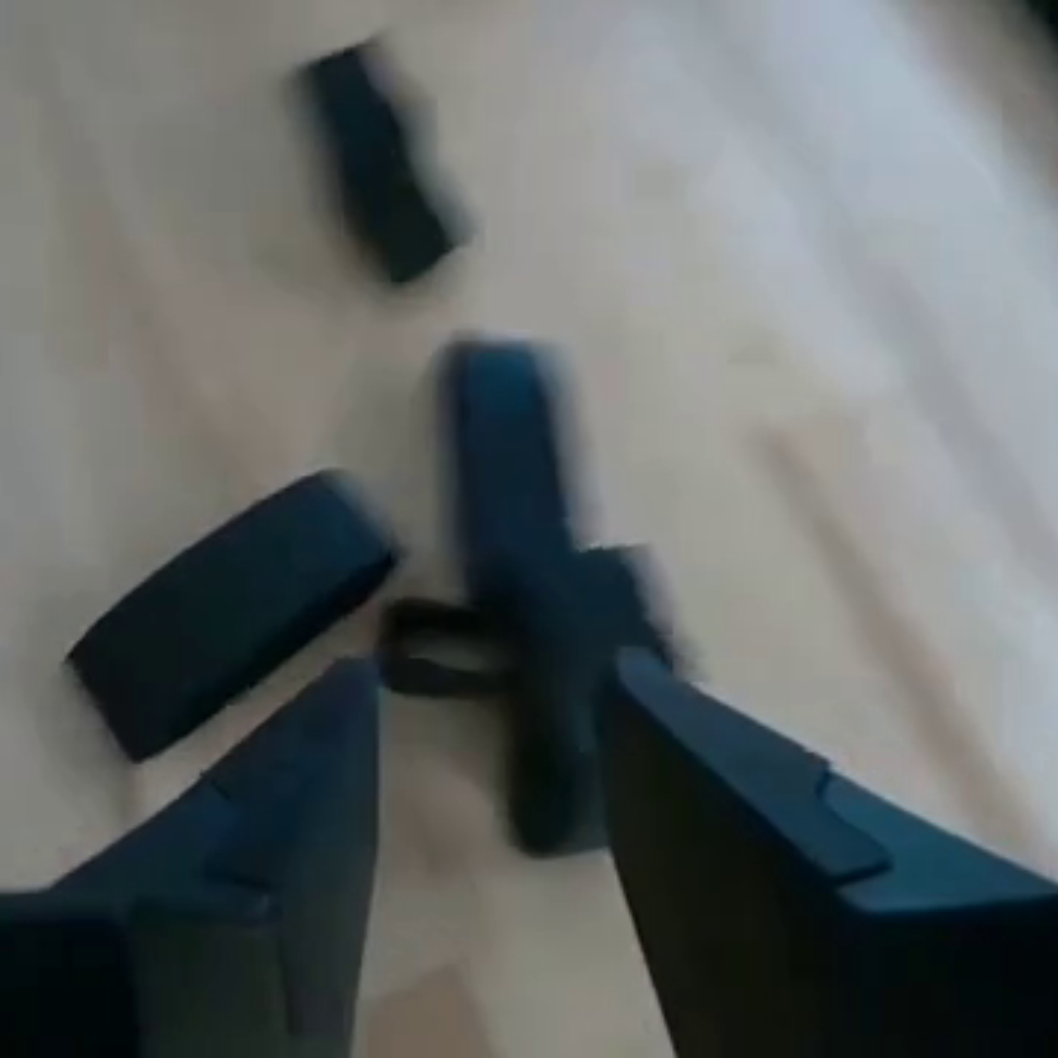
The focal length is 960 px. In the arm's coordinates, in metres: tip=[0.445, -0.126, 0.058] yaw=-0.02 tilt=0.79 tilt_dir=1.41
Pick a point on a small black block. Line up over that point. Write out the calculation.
Small black block: at (289, 568)
Spot straight below the gripper: (420, 779)
Error right in the image ~ -0.025 m
Error up in the image ~ 0.031 m
Image right, in the arm's axes = (cos(yaw), sin(yaw)) = (cos(-0.02), sin(-0.02)) = (1.000, -0.020)
Image up, in the arm's axes = (-sin(yaw), cos(yaw)) = (0.020, 1.000)
Move = error right * image right + error up * image up = -0.025 * (1.000, -0.020) + 0.031 * (0.020, 1.000) = (-0.024, 0.032) m
New position = tip + move = (0.445, -0.126) + (-0.024, 0.032) = (0.421, -0.094) m
Length of the move = sqrt((-0.024)**2 + 0.032**2) = 0.040 m
Lined up before the move (within 0.02 m)? 0.040 >= 0.02, so no
